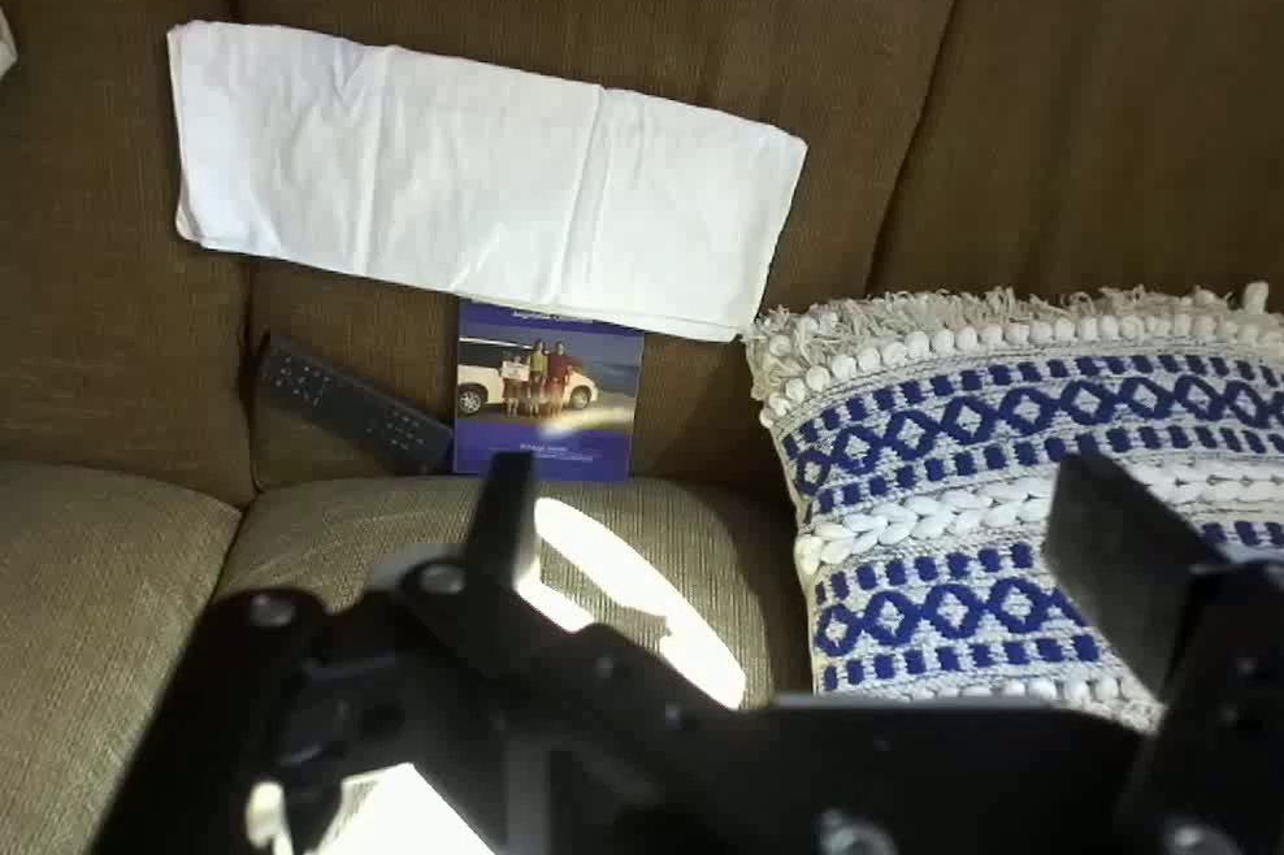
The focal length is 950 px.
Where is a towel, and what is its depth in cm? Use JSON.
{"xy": [478, 181], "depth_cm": 74.1}
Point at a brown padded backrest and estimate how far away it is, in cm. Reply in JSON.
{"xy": [762, 18], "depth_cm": 70.1}
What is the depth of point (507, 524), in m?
0.131
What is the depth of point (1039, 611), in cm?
62.4
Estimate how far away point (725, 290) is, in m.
0.777
